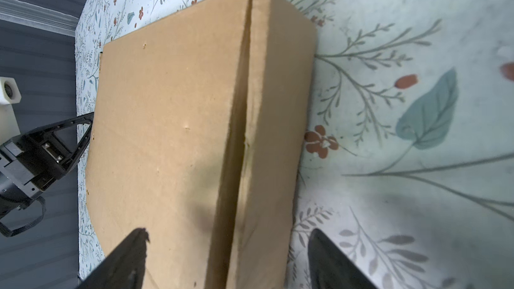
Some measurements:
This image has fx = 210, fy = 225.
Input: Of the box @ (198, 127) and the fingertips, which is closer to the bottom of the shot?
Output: The fingertips are closer to the bottom edge than the box @ (198, 127).
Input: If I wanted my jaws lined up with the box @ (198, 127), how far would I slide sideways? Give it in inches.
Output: Best guess: 0.5 in to the left.
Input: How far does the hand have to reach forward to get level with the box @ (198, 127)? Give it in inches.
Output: 1.4 in more.
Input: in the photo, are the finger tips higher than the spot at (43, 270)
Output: Yes.
